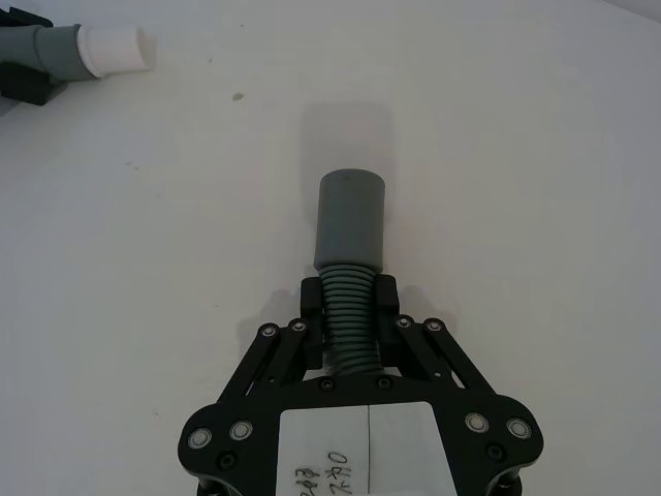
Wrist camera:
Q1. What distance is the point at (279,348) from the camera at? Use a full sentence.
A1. The z-distance from the camera to the point at (279,348) is 14.1cm.

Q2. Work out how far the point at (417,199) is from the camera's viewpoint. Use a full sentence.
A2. By my estimate, the point at (417,199) is 16.7cm from the camera.

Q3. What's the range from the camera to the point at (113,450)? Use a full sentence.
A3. Along the camera's viewing axis, the point at (113,450) is 14.3cm out.

